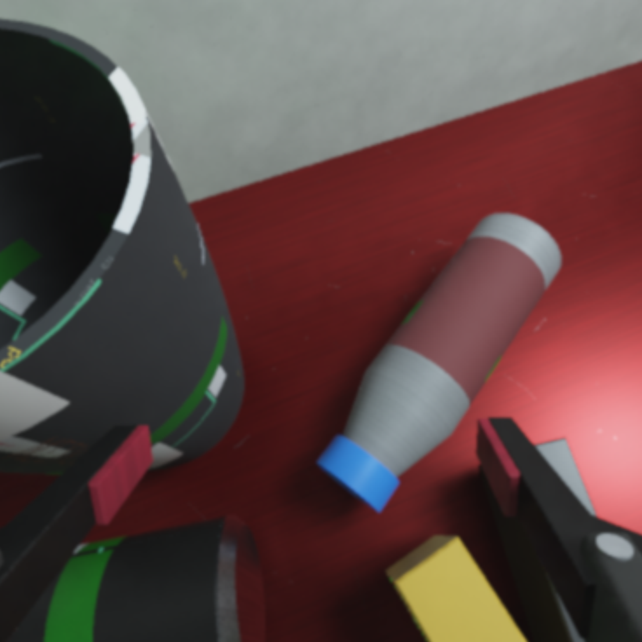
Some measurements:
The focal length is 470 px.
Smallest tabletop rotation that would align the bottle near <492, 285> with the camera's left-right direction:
52 degrees
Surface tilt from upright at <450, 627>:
90 degrees
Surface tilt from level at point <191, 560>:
32 degrees
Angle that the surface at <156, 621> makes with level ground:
0 degrees
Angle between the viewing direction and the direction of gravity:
24 degrees
